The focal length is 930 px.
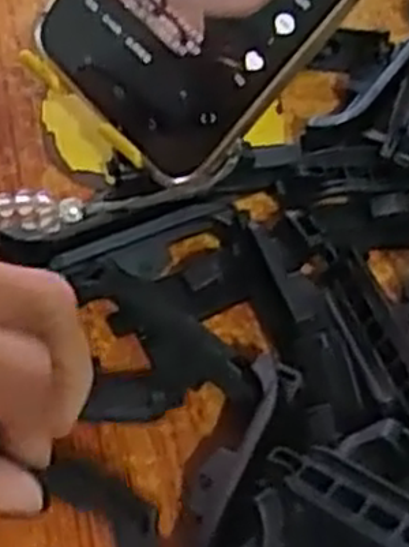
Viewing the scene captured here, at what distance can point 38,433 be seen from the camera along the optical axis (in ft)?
0.753

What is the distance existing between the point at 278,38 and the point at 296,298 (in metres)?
0.084

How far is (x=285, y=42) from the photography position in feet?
0.905

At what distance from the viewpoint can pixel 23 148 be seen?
0.336 meters

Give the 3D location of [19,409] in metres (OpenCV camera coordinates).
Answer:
(-0.043, 0.031, 0.218)

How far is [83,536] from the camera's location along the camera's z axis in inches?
10.59

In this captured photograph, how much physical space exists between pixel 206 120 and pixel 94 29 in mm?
51

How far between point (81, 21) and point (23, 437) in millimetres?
145

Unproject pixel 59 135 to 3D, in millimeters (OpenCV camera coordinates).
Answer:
(-54, -51, 340)

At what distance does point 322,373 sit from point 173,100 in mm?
96

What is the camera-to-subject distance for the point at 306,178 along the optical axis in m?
0.327

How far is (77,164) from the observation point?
1.096 feet

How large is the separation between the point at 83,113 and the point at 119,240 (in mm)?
69

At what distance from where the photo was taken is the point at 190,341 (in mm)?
301

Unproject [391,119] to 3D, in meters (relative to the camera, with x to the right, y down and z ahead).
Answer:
(0.068, -0.056, 0.339)

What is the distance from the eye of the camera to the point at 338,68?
379 mm

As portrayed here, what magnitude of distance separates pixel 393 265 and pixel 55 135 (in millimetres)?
131

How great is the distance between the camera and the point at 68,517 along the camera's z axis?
0.886 ft
